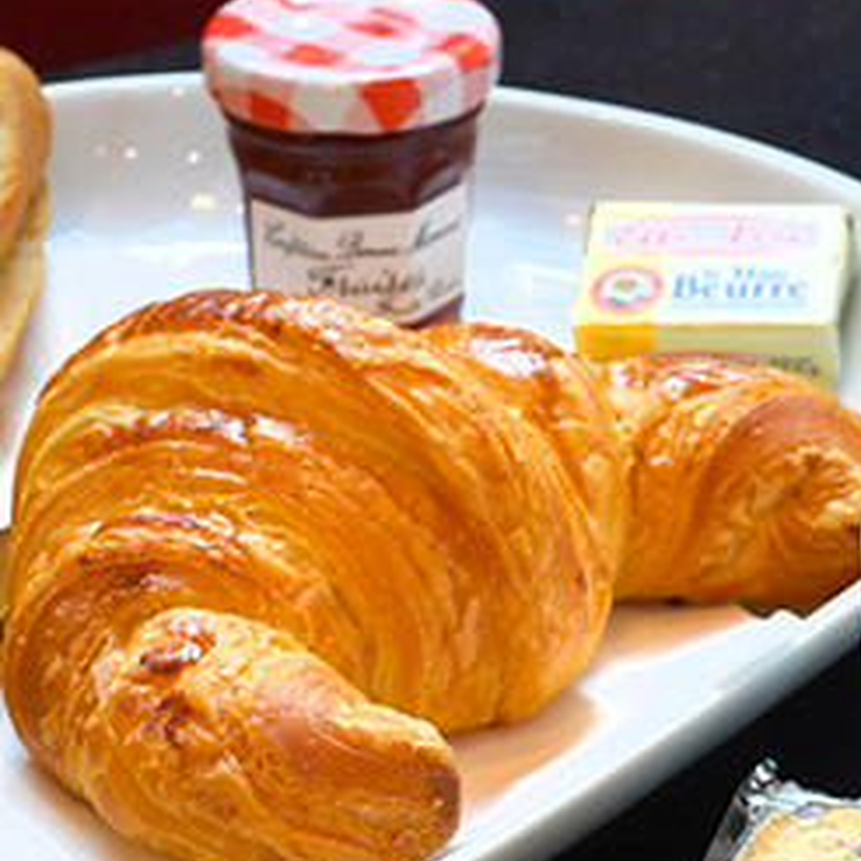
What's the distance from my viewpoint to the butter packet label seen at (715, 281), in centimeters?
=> 65.7
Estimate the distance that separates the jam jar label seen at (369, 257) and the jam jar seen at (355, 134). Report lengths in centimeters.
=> 2.0
